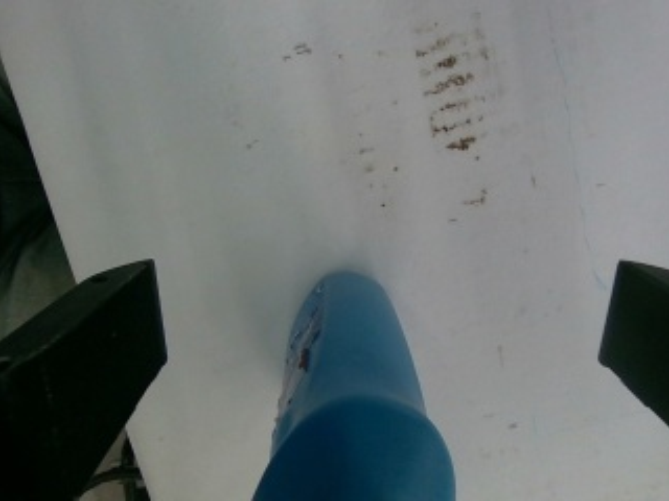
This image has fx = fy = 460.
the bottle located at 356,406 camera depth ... 4.6 in
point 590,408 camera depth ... 11.1 in
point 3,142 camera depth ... 15.2 in
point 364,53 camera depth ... 9.9 in
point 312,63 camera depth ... 10.0 in
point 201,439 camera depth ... 11.4 in
